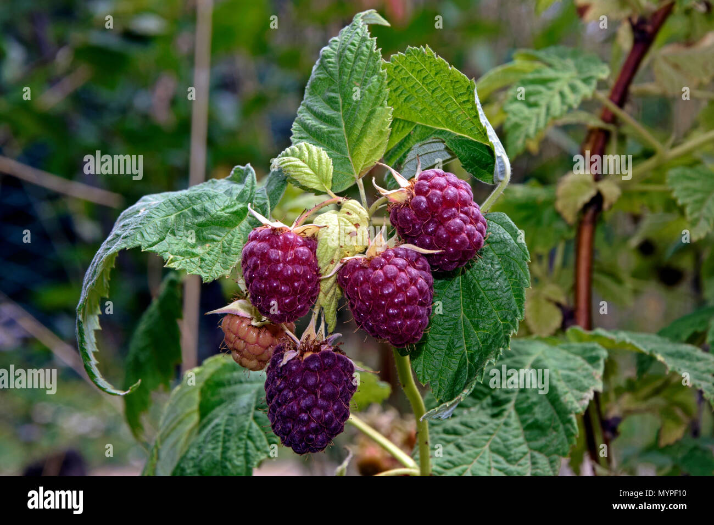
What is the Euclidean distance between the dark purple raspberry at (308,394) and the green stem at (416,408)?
Around 32 mm.

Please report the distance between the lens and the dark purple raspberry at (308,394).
Around 198 mm.

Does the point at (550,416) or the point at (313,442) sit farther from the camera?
The point at (550,416).

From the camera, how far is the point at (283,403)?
Around 201 mm.

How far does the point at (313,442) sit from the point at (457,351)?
Around 36 mm.

